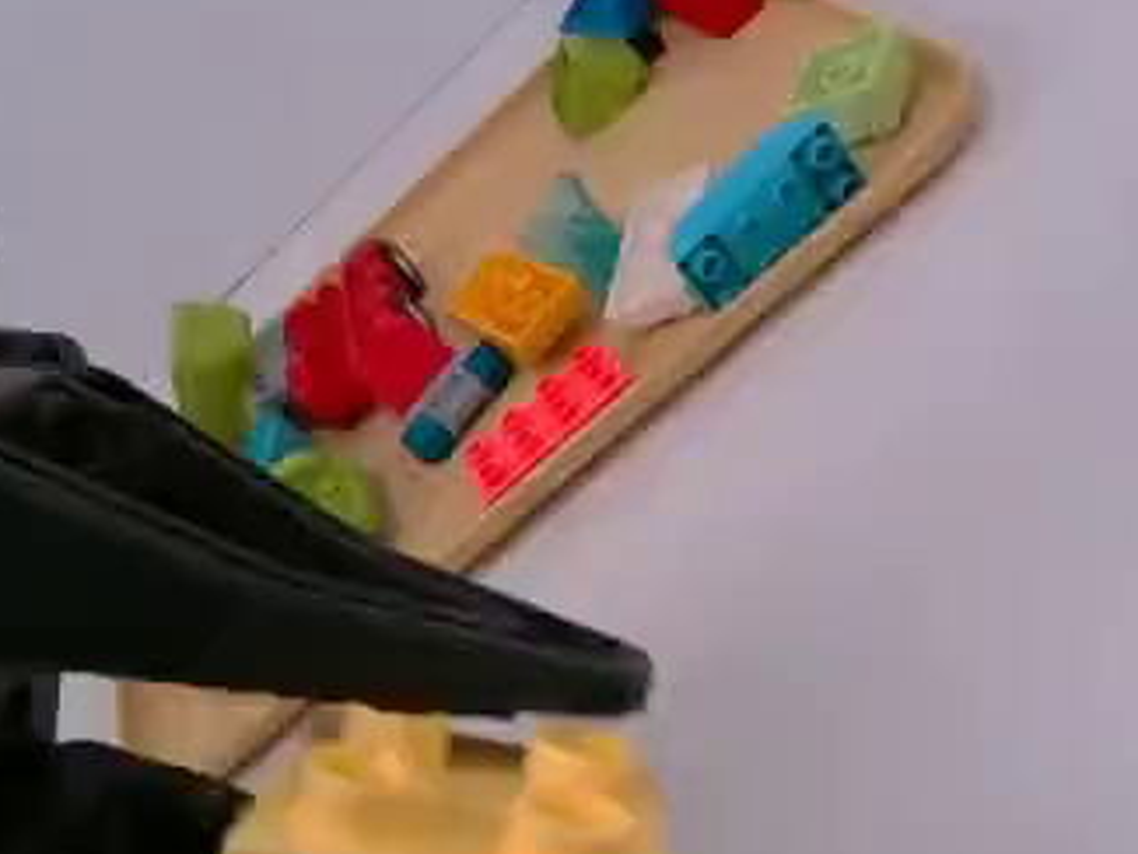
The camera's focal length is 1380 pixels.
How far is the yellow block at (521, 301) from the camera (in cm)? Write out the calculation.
True size: about 3.2 cm
Edge pixels: (494, 340), (545, 268)
Apparent size = sqrt((545 - 494)^2 + (340 - 268)^2) = 88 px
Depth = focal length * true size / apparent size = 1380 * 3.2 / 88 = 50.2 cm
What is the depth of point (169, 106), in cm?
73.3
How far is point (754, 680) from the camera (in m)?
0.351
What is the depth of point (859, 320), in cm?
40.5
